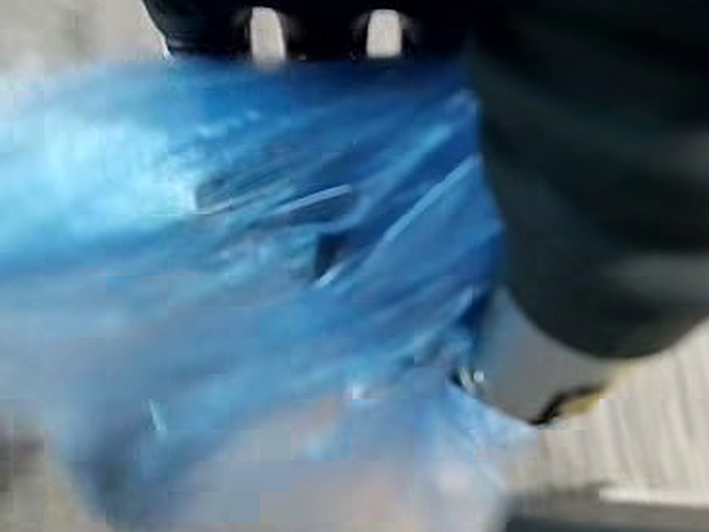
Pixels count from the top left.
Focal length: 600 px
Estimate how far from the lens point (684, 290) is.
Approximately 6.8 cm
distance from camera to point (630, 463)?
Approximately 94.6 cm
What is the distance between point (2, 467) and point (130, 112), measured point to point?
Approximately 54.4 cm
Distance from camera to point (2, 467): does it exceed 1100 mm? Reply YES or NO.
NO
